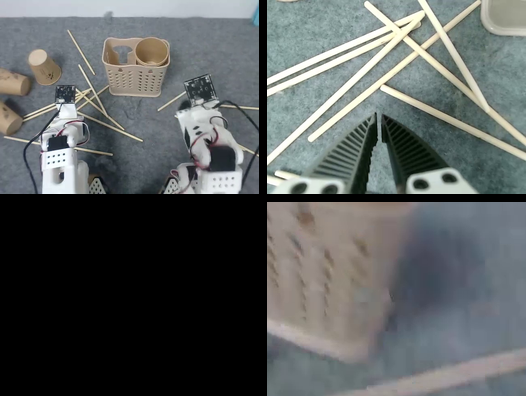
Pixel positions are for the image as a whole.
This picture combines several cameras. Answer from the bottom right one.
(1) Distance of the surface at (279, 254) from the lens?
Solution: 22.7 centimetres
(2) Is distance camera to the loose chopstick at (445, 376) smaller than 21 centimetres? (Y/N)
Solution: N
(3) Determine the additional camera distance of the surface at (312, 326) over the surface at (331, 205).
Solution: 10.5 centimetres
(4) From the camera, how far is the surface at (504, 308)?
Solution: 32.1 centimetres
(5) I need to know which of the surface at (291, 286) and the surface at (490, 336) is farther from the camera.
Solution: the surface at (490, 336)
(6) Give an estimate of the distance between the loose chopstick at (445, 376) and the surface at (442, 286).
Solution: 7.5 centimetres
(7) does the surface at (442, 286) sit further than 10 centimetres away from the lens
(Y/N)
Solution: Y
